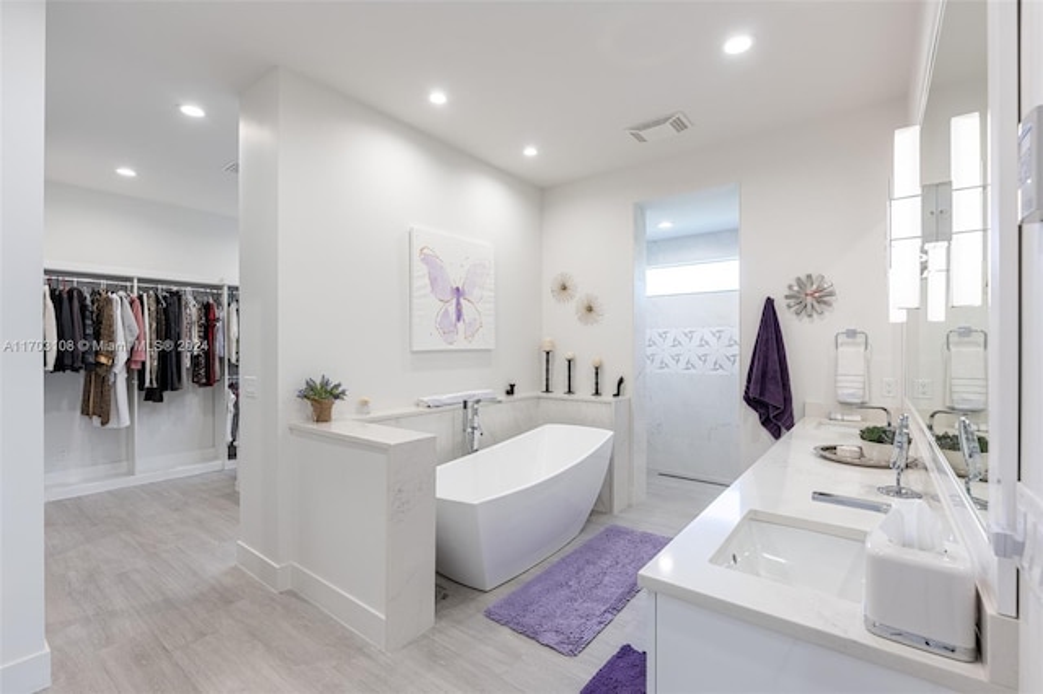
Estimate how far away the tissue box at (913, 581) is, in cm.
75.7
